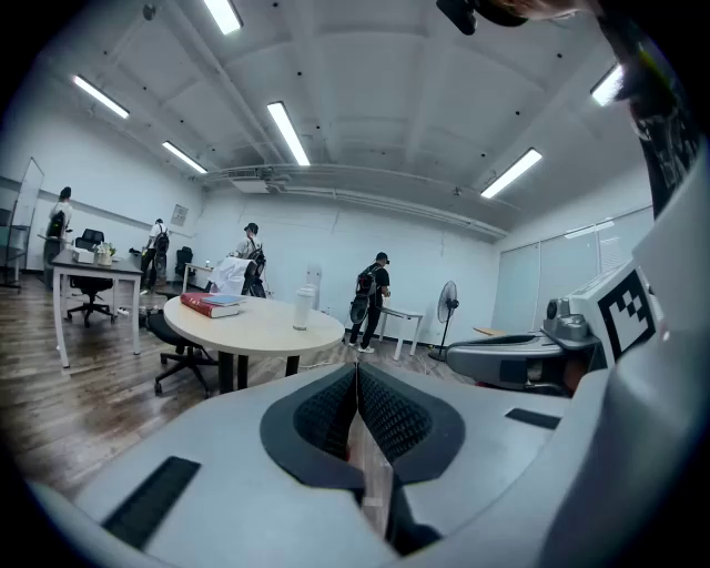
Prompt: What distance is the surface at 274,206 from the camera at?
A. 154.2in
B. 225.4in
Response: A.

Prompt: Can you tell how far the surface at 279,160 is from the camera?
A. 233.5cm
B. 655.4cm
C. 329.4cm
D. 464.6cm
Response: C.

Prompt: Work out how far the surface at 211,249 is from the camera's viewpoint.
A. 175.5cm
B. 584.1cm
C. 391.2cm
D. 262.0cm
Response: C.

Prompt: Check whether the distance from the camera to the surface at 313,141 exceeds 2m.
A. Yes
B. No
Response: A.

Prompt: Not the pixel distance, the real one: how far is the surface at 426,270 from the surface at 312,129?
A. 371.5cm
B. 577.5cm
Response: A.

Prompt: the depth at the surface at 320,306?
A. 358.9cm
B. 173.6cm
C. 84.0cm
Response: A.

